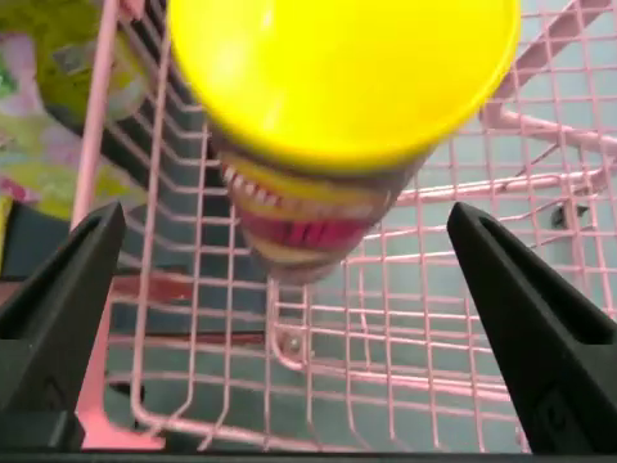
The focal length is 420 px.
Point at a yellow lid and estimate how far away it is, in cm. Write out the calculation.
Location: (339, 82)
Edges: (192, 86), (496, 86)
Size in the image = 496 - 192 = 304 px
Actual size: about 5.5 cm
Depth = focal length * actual size / size in the image = 420 * 5.5 / 304 = 7.6 cm
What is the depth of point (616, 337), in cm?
7.5
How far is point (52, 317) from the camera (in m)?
0.08
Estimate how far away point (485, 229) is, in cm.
10.4
